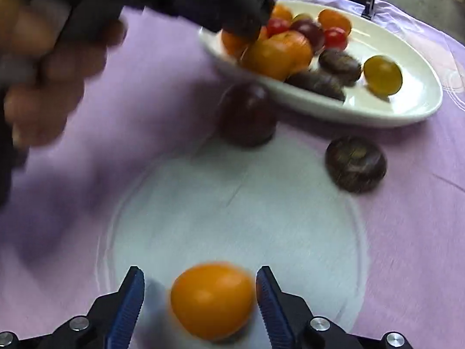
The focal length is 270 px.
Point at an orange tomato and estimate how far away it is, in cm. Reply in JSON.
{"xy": [212, 298], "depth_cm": 10.7}
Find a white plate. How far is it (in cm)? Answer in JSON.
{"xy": [420, 97], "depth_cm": 17.8}
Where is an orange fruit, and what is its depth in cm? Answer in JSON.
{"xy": [265, 58], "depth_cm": 16.2}
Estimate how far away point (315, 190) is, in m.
0.157
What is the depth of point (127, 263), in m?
0.144
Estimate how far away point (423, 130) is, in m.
0.176
